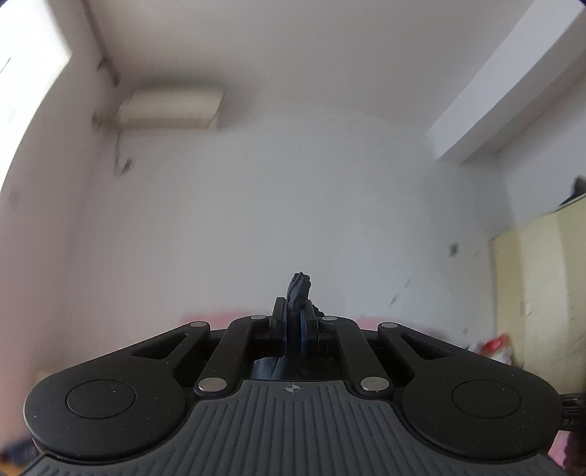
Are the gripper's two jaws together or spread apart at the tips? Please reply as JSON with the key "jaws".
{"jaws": "together"}
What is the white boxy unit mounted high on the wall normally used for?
Cooling the room's air.
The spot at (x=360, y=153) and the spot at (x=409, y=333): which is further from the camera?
the spot at (x=360, y=153)
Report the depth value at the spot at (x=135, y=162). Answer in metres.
1.45m
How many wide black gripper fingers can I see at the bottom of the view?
There are two black gripper fingers.
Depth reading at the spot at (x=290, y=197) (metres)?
1.53m
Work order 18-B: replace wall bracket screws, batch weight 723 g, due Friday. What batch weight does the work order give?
723 g
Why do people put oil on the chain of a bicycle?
Oil reduces friction and helps keep the chain from wearing and rusting.
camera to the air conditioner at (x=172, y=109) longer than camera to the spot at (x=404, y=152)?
no
